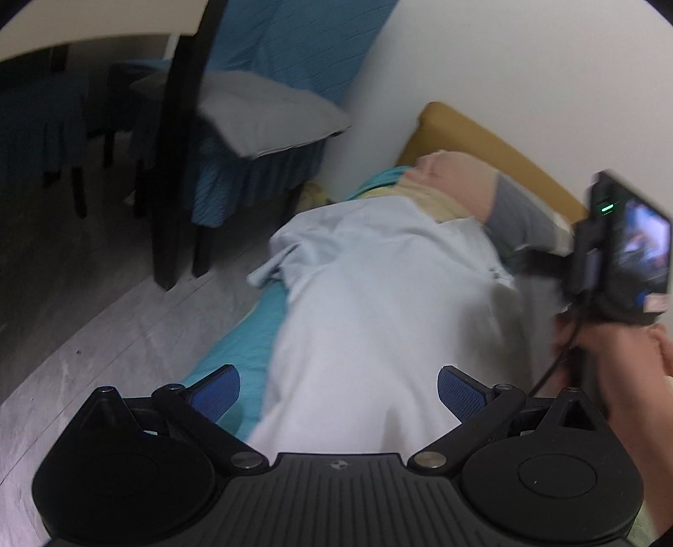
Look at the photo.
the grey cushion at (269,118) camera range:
52.4 centimetres
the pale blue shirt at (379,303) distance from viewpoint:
29.9 centimetres
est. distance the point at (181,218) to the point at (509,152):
85.5 centimetres
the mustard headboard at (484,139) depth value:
71.2 centimetres
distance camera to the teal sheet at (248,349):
24.3 centimetres
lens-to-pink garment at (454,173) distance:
51.7 centimetres
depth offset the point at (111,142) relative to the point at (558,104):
21.1 centimetres
